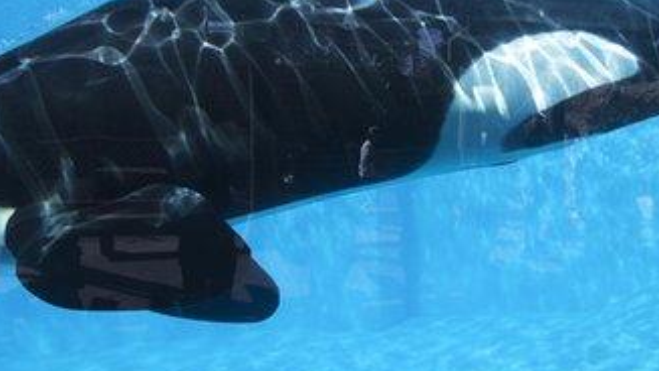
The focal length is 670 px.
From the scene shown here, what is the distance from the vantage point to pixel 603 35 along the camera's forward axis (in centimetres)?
568

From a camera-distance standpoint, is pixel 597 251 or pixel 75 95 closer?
pixel 75 95

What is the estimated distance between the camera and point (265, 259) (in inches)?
324

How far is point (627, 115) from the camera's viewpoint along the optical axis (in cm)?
607

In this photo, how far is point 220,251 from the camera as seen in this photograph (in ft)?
12.7

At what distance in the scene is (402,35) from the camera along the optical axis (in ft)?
17.0

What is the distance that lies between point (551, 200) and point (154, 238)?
1910 cm

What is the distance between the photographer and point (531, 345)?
15.5 m

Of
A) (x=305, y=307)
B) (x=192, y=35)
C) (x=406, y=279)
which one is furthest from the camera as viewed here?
(x=305, y=307)

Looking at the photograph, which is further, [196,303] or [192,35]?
[192,35]

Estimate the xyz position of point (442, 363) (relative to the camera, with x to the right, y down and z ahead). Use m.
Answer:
(2.59, 4.08, 14.97)

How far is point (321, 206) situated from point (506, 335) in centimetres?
616

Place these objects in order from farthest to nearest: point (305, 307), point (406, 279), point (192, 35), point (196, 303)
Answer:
point (305, 307)
point (406, 279)
point (192, 35)
point (196, 303)

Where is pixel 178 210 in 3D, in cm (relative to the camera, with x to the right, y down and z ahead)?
(-91, 16, 408)

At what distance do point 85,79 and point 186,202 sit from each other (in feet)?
3.94

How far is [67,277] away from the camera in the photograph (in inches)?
152

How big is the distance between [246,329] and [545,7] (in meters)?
19.2

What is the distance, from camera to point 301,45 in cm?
497

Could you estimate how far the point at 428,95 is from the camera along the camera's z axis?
17.0 ft

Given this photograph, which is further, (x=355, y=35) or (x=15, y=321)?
(x=15, y=321)

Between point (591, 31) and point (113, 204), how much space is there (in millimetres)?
4133

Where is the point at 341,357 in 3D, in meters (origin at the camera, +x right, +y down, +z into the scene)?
(0.33, 4.47, 17.11)

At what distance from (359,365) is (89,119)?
12.8 m
